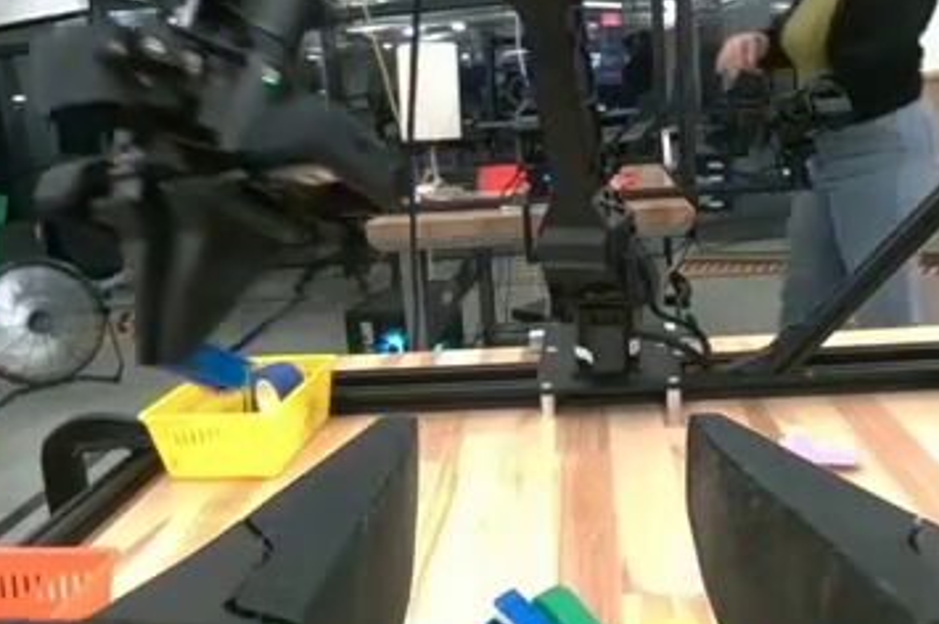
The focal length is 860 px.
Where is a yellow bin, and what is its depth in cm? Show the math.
Pixel: (218, 440)
Opposite edges: (160, 454), (330, 394)
Apparent span = √((330 - 160)² + (454 - 394)²) = 180 px
True span ≈ 14.8 cm
Depth = focal length × true span / apparent span = 860 × 14.8 / 180 = 70.7 cm
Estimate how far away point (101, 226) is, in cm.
39.8
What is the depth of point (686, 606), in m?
0.449
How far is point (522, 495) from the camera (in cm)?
59.5
